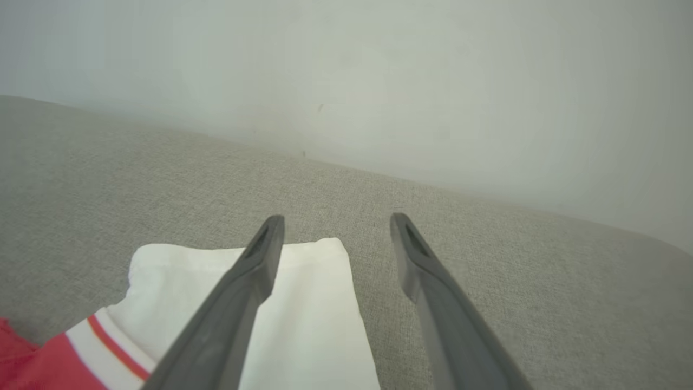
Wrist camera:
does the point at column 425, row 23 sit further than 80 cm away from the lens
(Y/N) N
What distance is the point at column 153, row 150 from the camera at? approximately 27.2 cm
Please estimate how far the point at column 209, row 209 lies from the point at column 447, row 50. approximately 32.2 cm
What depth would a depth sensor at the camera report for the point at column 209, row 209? approximately 20.9 cm
